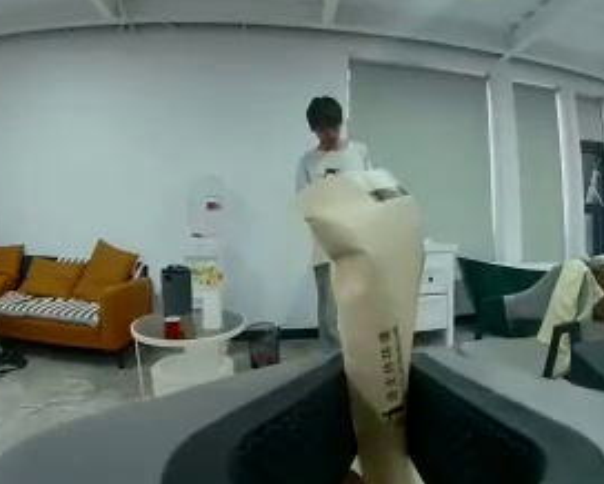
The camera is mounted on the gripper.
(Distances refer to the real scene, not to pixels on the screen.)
pixel (534, 178) / pixel (569, 194) distance - 0.5 m
pixel (114, 63) ↔ pixel (214, 349) distance - 2.5 m
camera-to-pixel (114, 63) distance - 2.6 m
pixel (471, 127) distance from pixel (516, 254) - 1.4 m
pixel (214, 349) distance from viewpoint - 2.0 m
camera depth of pixel (516, 254) - 2.9 m
